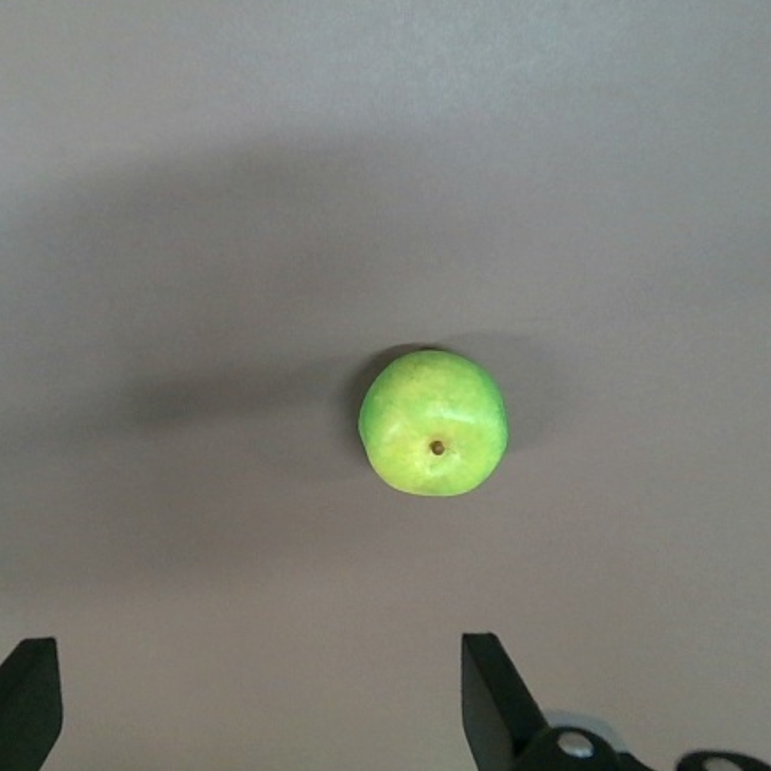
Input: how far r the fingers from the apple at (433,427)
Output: 8.5 in
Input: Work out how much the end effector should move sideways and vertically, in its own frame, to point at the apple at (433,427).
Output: right: 3.1 in, up: 0.9 in
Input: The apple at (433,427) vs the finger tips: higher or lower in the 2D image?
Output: higher
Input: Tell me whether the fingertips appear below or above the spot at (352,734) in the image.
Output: above
